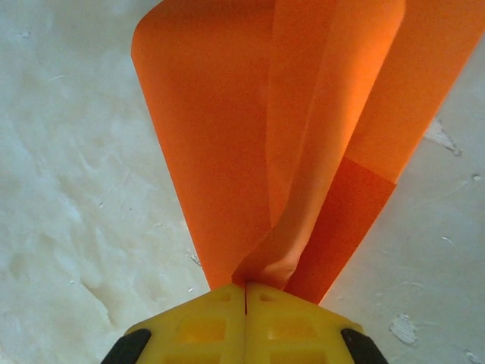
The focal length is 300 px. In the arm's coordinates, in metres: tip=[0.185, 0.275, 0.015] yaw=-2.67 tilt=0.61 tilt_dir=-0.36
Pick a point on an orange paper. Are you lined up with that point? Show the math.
Orange paper: pixel (292, 110)
Going straight down, the gripper lands at: (254, 289)
Error right in the image: about 0.012 m
Error up in the image: about 0.059 m
Image right, in the arm's axes = (cos(yaw), sin(yaw)) = (cos(-2.67), sin(-2.67)) = (-0.891, -0.454)
Image up, in the arm's axes = (-sin(yaw), cos(yaw)) = (0.454, -0.891)
Move = error right * image right + error up * image up = 0.012 * (-0.891, -0.454) + 0.059 * (0.454, -0.891) = (0.016, -0.058) m
Goal = tip + move = (0.185, 0.275) + (0.016, -0.058) = (0.201, 0.217) m
Length of the move = sqrt(0.016^2 + (-0.058)^2) = 0.060 m
Lined up (within 0.02 m)? 0.060 >= 0.02, so no
